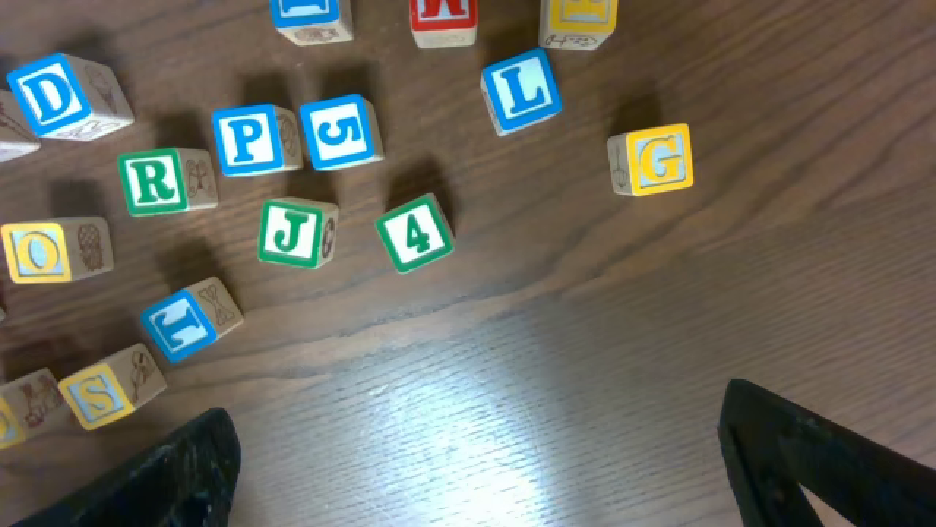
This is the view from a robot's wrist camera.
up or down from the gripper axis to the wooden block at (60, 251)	Down
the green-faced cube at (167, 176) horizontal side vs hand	Left
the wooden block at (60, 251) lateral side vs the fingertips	Left
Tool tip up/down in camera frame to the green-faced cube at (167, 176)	Up
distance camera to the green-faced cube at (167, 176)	22 centimeters
